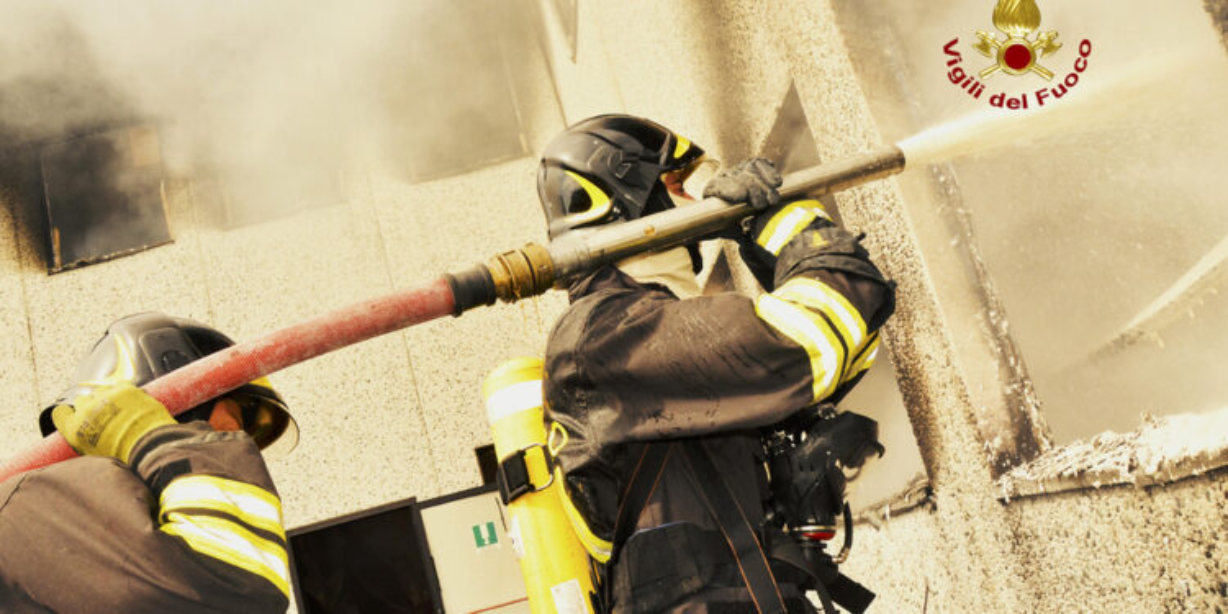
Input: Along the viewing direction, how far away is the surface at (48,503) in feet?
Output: 4.4 feet
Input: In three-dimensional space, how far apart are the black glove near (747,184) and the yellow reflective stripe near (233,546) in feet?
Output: 2.7 feet
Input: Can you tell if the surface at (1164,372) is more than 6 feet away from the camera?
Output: No
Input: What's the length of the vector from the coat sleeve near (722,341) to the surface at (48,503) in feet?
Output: 2.8 feet
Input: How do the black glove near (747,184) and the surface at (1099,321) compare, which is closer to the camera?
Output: The surface at (1099,321)
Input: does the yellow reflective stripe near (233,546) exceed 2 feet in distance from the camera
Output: Yes
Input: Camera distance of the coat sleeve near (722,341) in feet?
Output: 4.6 feet
